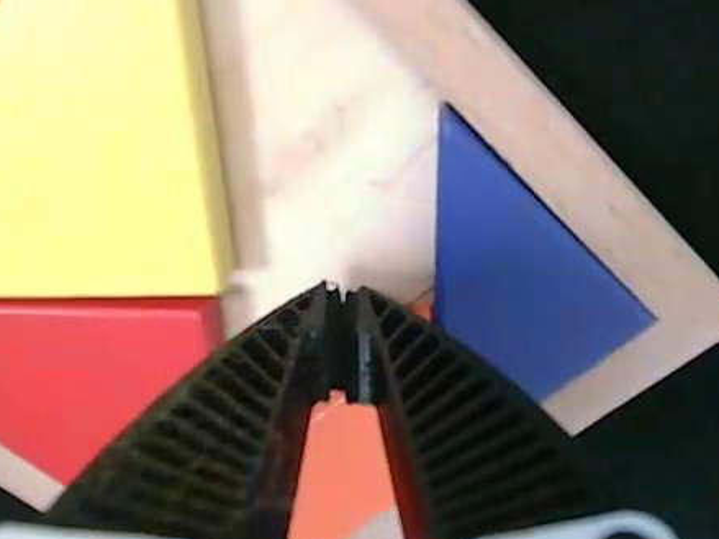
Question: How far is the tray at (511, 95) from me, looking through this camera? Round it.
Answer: 0.10 m

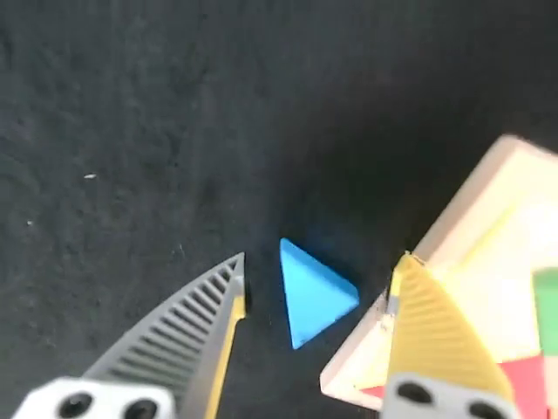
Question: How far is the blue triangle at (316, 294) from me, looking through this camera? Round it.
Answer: 0.13 m

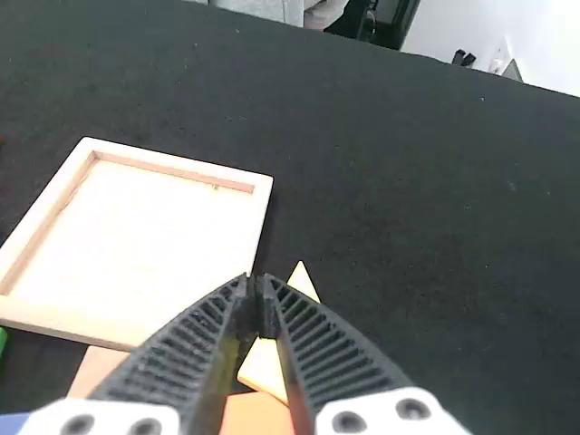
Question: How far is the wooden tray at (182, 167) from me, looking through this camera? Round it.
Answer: 0.24 m

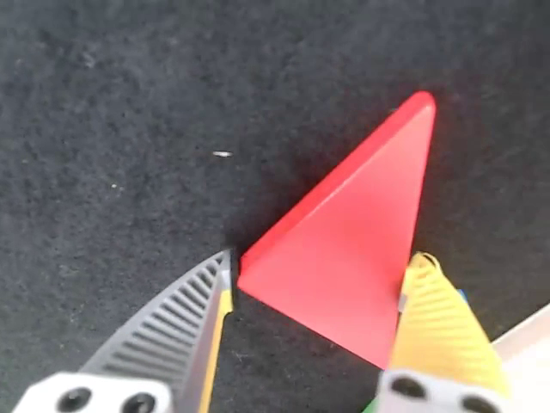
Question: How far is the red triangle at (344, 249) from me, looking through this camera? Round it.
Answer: 0.10 m

